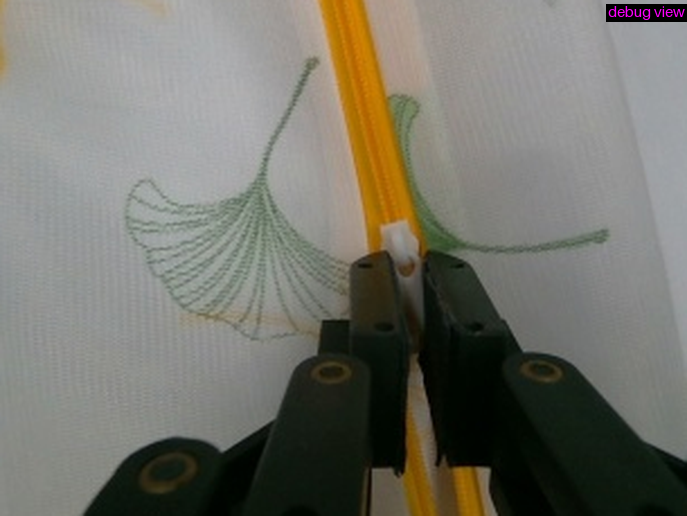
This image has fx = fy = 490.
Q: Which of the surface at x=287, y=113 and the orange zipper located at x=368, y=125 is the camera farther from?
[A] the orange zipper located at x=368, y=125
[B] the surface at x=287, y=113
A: B
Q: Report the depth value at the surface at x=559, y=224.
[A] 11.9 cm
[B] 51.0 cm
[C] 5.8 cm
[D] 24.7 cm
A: A
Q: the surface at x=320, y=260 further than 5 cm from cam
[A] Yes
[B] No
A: A
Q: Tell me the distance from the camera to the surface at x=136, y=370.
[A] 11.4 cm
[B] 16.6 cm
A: A
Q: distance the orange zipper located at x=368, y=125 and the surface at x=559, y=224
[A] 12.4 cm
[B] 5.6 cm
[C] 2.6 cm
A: B
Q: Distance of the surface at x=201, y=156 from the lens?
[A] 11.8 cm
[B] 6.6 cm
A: A
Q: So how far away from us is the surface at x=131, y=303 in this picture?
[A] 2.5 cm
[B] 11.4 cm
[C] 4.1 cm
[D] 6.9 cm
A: B
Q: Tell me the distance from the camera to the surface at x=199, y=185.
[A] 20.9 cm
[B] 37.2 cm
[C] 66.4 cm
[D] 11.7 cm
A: D
